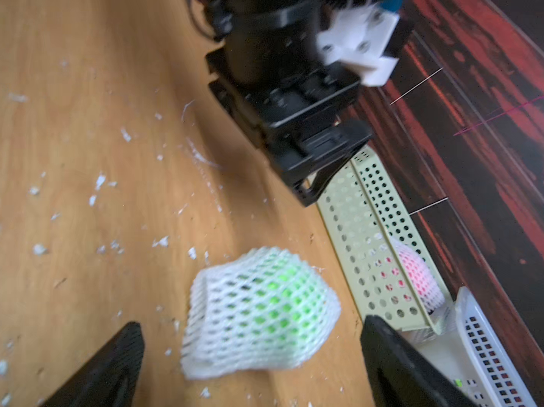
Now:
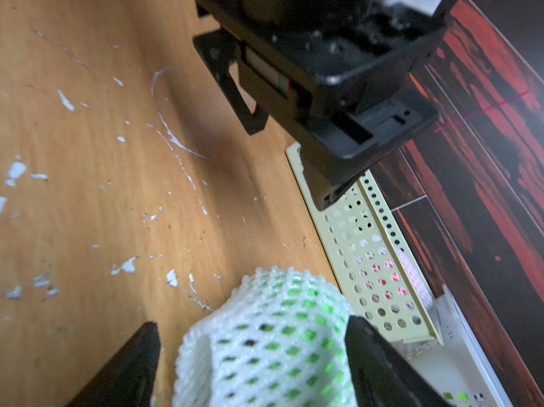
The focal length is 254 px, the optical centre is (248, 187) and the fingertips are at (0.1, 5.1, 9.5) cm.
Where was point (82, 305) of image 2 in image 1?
[136, 261]
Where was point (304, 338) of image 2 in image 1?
[268, 286]
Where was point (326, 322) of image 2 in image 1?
[288, 279]
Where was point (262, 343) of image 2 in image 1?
[237, 285]
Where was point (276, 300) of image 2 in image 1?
[254, 264]
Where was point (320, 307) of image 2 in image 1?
[285, 270]
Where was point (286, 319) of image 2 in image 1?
[257, 274]
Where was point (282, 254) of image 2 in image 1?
[286, 245]
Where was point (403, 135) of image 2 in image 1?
[336, 152]
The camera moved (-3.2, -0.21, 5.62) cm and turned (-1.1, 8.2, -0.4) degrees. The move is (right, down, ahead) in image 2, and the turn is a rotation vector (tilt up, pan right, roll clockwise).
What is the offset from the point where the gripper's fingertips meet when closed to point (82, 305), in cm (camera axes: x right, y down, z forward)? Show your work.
In image 1: (136, 261)
Lens distortion: small
Without the rotation = (136, 261) rotated by (1.1, -8.2, 0.4) degrees = (90, 260)
Shift in y = 260 - 305 = -45 px
Pixels from centre = 260 - 187 = 73 px
Depth = (focal length · move down - pixels from centre · move ahead) / shift = (254 · (-0.21) - 73 · 5.62) / (-45) = (-53.34 - 410.26) / (-45) = -463.6 / (-45) = 10.3 cm
Right of the camera ≈ -6.8 cm
Down from the camera ≈ 4.5 cm
Offset = (right, down, depth) - fingertips = (-6.8, 4.5, 10.3) - (0.1, 5.1, 9.5) = (-6.9, -0.6, 0.8) cm
Would closing now pinch that exact spot? no
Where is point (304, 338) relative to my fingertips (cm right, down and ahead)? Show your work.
In image 1: (268, 286)
Lens distortion: small
Without the rotation = (268, 286) rotated by (1.1, -8.2, 0.4) degrees = (231, 280)
Shift in x = 231 - 304 = -73 px
Pixels from centre = 231 - 248 = -17 px
Depth = (focal length · move right - pixels from centre · move ahead) / shift = (254 · (-3.2) - (-17) · 5.62) / (-73) = (-812.8 - (-95.54)) / (-73) = -717.26 / (-73) = 9.8 cm
Right of the camera ≈ 2.2 cm
Down from the camera ≈ 5.5 cm
Offset = (right, down, depth) - fingertips = (2.2, 5.5, 9.8) - (0.1, 5.1, 9.5) = (2.1, 0.4, 0.3) cm
Would closing now pinch that exact spot? maybe
